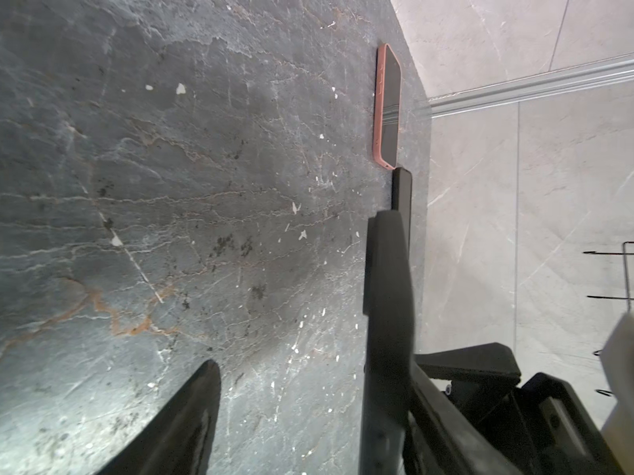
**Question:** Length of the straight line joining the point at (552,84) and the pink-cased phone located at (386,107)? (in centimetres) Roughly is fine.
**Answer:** The real-world distance between the point at (552,84) and the pink-cased phone located at (386,107) is approximately 50 centimetres.

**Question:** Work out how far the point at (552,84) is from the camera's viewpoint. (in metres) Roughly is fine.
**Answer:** Along the camera's viewing axis, the point at (552,84) is 0.59 metres out.

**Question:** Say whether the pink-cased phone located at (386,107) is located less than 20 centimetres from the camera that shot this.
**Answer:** no

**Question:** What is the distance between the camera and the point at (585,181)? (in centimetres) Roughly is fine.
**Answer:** The distance from the camera to the point at (585,181) is 56 centimetres.

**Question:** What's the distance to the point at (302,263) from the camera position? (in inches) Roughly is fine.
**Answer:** Looking through the camera, the point at (302,263) is about 9 inches away.

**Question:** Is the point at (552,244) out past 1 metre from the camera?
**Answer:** no

